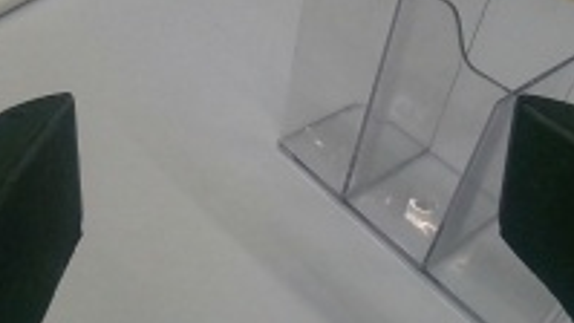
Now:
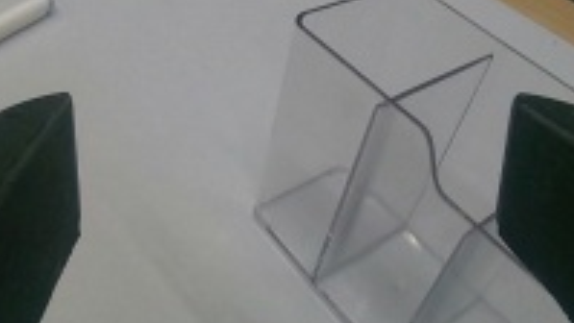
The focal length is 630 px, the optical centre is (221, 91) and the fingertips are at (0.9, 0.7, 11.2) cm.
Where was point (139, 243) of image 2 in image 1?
[169, 174]
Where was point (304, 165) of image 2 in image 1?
[323, 102]
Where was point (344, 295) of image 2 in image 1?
[374, 210]
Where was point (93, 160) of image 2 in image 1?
[116, 105]
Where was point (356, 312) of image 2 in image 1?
[387, 224]
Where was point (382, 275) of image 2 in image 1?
[409, 190]
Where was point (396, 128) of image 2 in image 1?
[423, 12]
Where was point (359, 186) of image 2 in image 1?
[387, 79]
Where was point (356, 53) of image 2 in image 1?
out of view
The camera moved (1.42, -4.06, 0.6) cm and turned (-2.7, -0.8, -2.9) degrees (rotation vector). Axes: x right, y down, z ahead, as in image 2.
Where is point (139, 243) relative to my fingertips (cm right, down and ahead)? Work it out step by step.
Match in image 1: (169, 174)
Lens distortion: small
Without the rotation = (169, 174) rotated by (2.7, 0.8, 2.9) degrees = (175, 141)
Shift in y = 141 − 243 = -102 px
Pixels from centre = 141 − 91 = 50 px
Depth = (focal length × move down − pixels from centre × move ahead) / shift = (630 × (-4.06) − 50 × 0.6) / (-102) = (-2557.8 − 30) / (-102) = -2587.8 / (-102) = 25.4 cm
Right of the camera = (x − centre x) × depth / focal length = (139 − 221) × 25.4 / 630 = -3.3 cm
Down from the camera = (y − centre y) × depth / focal length = (243 − 91) × 25.4 / 630 = 6.1 cm
Offset = (right, down, depth) − fingertips = (-3.3, 6.1, 25.4) − (0.9, 0.7, 11.2) = (-4.2, 5.4, 14.2) cm
Is that point where the fingertips would close? no
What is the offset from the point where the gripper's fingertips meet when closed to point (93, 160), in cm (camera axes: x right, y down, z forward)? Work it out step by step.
Match in image 1: (116, 105)
Lens distortion: small
Without the rotation = (116, 105) rotated by (2.7, 0.8, 2.9) degrees = (125, 70)
Shift in y = 70 − 160 = -90 px
Pixels from centre = 70 − 91 = -21 px
Depth = (focal length × move down − pixels from centre × move ahead) / shift = (630 × (-4.06) − (-21) × 0.6) / (-90) = (-2557.8 − (-12.6)) / (-90) = -2545.2 / (-90) = 28.3 cm
Right of the camera = (x − centre x) × depth / focal length = (93 − 221) × 28.3 / 630 = -5.7 cm
Down from the camera = (y − centre y) × depth / focal length = (160 − 91) × 28.3 / 630 = 3.1 cm
Offset = (right, down, depth) − fingertips = (-5.7, 3.1, 28.3) − (0.9, 0.7, 11.2) = (-6.6, 2.4, 17.1) cm
Is that point where the fingertips would close? no
